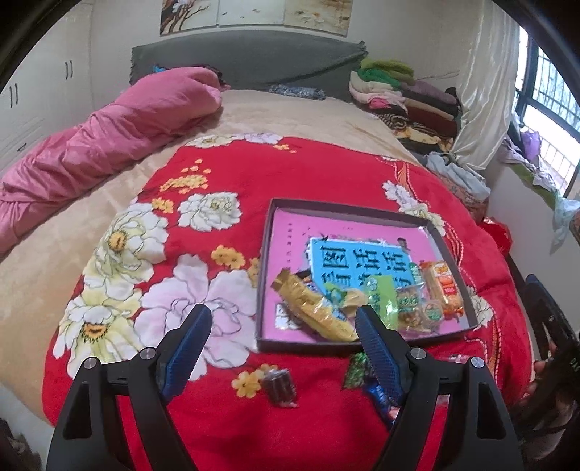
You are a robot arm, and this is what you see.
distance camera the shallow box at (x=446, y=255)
30.8 centimetres
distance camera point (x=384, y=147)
74.4 centimetres
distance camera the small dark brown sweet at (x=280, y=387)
17.2 centimetres
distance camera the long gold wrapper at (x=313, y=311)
21.0 centimetres
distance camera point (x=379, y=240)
34.3 centimetres
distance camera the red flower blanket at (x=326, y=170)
49.6 centimetres
